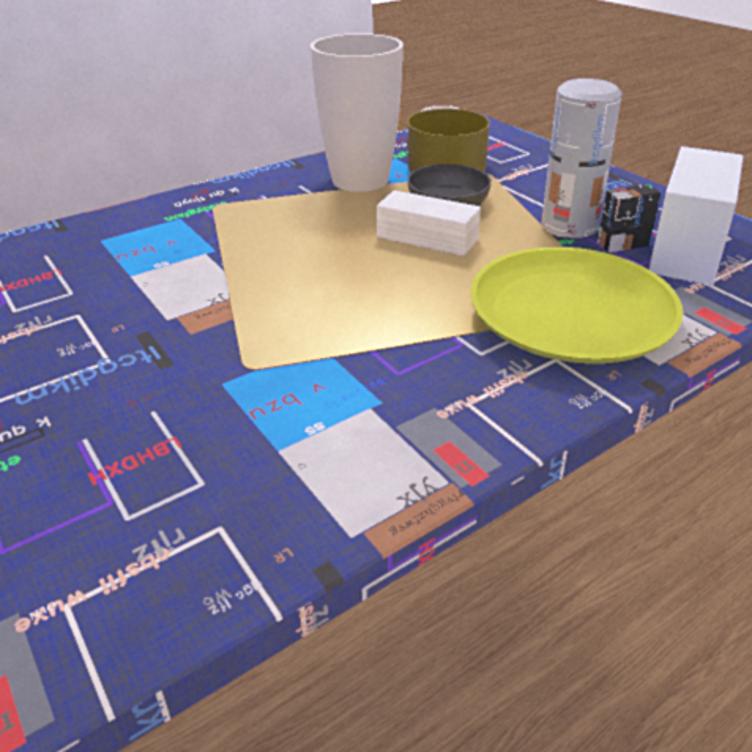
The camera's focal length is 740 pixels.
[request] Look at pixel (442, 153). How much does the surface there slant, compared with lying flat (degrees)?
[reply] 89
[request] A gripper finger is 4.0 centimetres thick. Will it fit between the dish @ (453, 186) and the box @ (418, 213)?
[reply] No.
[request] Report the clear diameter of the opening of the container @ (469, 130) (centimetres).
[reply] 8.7
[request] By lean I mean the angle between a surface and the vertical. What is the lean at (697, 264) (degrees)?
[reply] 0
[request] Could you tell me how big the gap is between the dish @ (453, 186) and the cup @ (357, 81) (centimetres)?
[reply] 2.9
